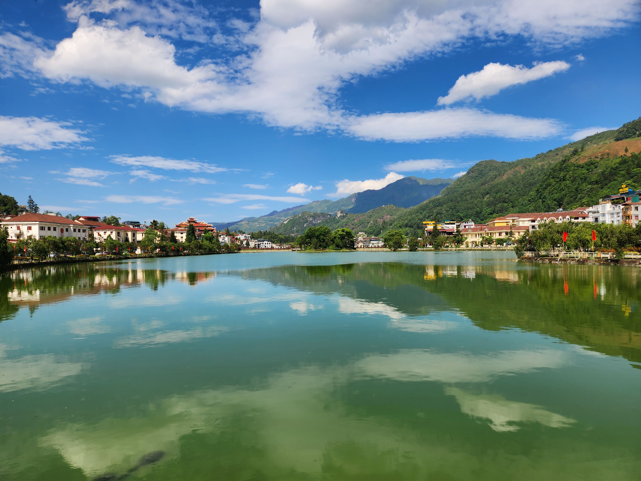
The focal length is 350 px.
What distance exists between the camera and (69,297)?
2397 cm

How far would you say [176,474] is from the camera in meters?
5.55

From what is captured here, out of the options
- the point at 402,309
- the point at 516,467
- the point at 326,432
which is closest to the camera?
the point at 516,467

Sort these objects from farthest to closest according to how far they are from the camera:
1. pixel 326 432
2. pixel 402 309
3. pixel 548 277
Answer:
pixel 548 277, pixel 402 309, pixel 326 432

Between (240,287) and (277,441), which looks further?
(240,287)

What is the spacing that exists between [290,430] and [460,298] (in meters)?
17.2

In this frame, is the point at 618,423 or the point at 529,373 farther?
the point at 529,373

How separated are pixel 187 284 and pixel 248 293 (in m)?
9.37

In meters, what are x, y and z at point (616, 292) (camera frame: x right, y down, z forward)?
(18.51, 3.27, 21.75)

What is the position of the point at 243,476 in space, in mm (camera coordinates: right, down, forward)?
(-1213, 3719, 5484)

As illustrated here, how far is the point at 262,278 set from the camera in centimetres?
3538

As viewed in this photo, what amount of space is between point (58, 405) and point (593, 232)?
199 feet

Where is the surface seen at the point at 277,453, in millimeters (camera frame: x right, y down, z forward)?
(-740, 3702, 6047)

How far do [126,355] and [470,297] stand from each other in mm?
18508

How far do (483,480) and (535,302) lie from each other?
55.8 ft

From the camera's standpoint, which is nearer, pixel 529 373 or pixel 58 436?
pixel 58 436

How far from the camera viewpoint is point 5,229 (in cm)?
5094

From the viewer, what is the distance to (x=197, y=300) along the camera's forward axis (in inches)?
860

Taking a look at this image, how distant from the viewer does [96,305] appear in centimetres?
2080

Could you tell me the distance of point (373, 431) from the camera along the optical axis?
6629mm

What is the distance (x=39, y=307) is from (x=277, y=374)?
61.2 ft

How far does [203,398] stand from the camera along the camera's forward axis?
815cm

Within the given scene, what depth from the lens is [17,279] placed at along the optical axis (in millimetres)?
35688
